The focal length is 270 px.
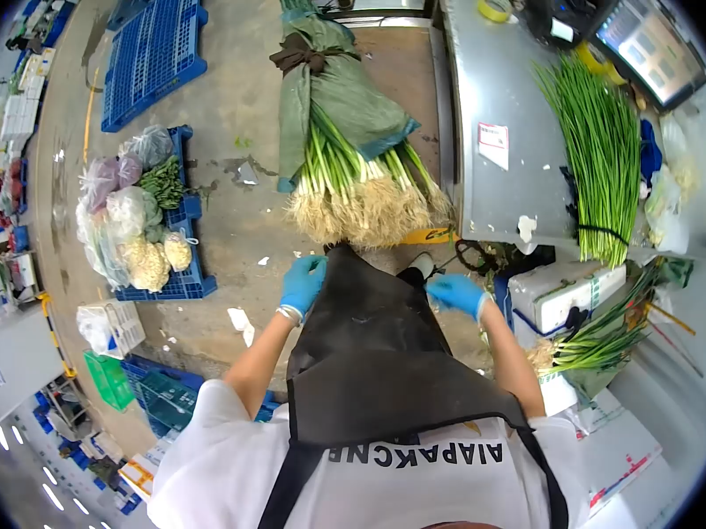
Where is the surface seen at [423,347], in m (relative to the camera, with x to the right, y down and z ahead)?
(0.142, 0.167, 0.515)

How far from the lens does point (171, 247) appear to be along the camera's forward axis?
4.119 feet

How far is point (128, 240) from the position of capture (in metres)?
1.08

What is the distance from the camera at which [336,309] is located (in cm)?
63.0

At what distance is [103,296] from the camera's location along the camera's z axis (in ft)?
5.93

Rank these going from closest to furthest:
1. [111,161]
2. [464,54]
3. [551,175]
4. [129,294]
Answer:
[464,54] → [551,175] → [111,161] → [129,294]

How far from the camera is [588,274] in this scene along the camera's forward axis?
0.69m

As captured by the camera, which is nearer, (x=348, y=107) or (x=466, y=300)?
(x=466, y=300)

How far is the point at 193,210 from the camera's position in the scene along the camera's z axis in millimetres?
1365

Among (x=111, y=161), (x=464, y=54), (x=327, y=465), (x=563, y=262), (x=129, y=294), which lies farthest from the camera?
(x=129, y=294)

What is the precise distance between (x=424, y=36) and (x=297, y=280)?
0.82 metres

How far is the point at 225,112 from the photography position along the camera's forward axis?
1288mm

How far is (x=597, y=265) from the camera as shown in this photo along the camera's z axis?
2.265 ft

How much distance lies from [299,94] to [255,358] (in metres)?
0.55

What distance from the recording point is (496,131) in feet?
1.57

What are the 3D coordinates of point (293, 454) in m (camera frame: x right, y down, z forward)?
(-0.045, 0.149, 0.171)

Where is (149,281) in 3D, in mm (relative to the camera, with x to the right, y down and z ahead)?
(-1187, 105, 1259)

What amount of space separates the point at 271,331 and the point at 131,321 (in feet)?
7.04

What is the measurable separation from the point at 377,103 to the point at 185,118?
1444 mm

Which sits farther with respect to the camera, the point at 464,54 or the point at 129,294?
the point at 129,294

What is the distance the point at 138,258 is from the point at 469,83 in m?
1.70

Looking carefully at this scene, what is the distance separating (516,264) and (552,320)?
24.18 inches

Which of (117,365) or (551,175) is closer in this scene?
(551,175)
